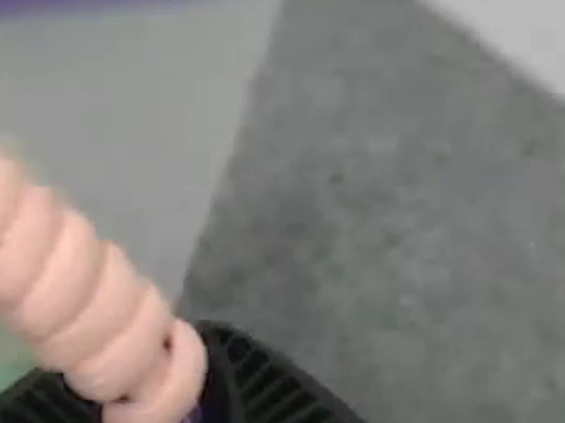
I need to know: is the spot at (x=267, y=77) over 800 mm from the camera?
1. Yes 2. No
2.
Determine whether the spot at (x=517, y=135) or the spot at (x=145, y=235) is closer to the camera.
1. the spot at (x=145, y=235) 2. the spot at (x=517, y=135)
1.
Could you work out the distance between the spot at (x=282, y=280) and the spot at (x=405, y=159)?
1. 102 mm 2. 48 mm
1.
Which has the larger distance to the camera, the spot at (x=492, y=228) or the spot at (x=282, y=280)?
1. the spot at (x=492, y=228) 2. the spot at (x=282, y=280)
1.
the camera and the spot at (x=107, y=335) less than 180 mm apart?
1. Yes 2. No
1.
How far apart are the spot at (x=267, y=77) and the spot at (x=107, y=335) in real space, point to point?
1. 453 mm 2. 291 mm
2.
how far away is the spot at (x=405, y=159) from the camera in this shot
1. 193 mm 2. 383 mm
2.
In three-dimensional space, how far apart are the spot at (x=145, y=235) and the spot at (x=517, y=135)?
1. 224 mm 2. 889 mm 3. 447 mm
1.
